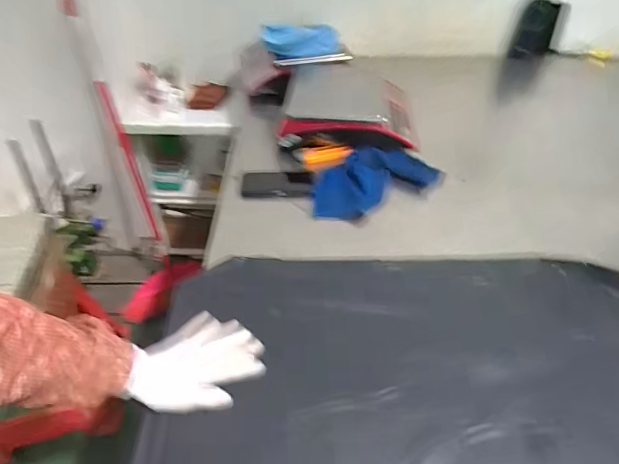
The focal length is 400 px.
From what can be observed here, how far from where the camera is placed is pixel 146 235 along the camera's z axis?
1517 millimetres

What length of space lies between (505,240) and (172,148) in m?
0.99

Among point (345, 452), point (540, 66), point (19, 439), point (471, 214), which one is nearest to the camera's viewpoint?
point (345, 452)

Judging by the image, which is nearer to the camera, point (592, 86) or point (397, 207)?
point (397, 207)

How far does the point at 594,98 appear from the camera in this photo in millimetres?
1265

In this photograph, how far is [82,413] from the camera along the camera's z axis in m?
1.08

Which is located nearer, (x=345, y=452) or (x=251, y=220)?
(x=345, y=452)

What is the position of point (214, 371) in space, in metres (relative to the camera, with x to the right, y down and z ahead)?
(-0.126, 0.184, 0.524)

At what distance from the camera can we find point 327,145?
34.15 inches

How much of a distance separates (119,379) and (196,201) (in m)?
1.00

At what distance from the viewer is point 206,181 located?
142.3cm

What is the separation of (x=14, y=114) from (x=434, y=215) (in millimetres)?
1181

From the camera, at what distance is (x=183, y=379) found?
0.51 m

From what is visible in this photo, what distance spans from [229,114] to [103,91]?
38.5 cm

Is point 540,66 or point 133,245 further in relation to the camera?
point 133,245

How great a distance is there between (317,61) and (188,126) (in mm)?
420

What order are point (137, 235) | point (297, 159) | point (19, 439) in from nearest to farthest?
point (297, 159) → point (19, 439) → point (137, 235)

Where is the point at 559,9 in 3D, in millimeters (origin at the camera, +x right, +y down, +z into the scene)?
(641, -574, 1074)

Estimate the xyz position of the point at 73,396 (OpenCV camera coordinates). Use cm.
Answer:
(-25.0, 17.4, 41.0)

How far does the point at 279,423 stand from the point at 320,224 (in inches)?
14.97

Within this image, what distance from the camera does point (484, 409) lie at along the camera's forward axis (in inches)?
20.16

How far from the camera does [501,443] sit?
485mm

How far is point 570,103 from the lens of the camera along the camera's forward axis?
4.173 ft
